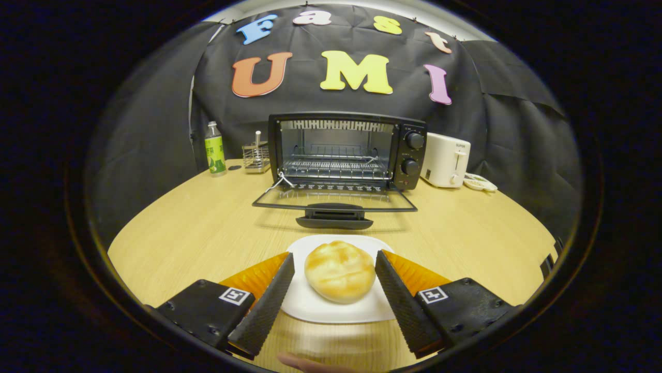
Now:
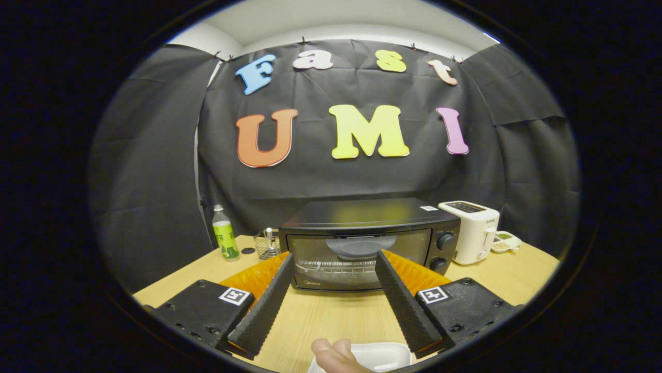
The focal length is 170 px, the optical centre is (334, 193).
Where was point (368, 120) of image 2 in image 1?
[357, 63]
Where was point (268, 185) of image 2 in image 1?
[257, 112]
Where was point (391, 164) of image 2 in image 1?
[375, 99]
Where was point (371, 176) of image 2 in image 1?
[355, 105]
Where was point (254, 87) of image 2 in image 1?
[253, 39]
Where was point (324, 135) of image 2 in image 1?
[315, 71]
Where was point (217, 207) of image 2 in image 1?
[210, 125]
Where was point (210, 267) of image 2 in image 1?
[197, 186]
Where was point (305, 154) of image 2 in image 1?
[295, 85]
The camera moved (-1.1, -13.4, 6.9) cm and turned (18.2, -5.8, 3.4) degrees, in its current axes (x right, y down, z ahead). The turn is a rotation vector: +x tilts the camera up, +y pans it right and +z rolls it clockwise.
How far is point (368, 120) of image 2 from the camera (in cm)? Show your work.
Match in image 1: (357, 63)
Lens distortion: too large to triangulate
Depth by eye ≈ 68.8 cm
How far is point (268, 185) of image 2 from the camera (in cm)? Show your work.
Match in image 1: (257, 112)
Lens distortion: too large to triangulate
Depth by eye ≈ 66.3 cm
